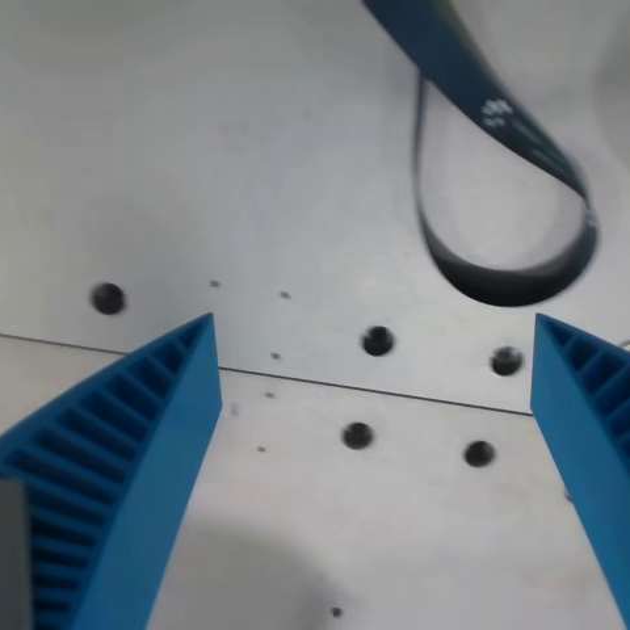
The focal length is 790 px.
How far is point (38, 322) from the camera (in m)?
0.42
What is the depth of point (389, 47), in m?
0.36
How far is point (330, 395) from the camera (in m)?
0.44
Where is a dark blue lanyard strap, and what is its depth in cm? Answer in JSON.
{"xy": [418, 25], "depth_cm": 34.3}
